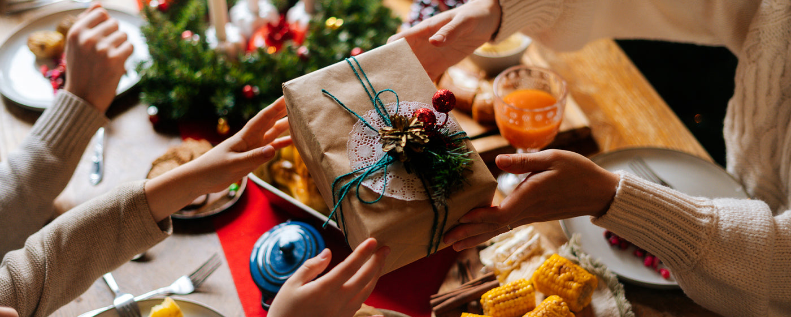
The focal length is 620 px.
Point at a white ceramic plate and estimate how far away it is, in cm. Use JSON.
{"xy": [677, 178], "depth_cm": 74.2}
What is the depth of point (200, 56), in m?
0.831
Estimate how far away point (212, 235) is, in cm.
71.6
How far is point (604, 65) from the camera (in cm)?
91.8
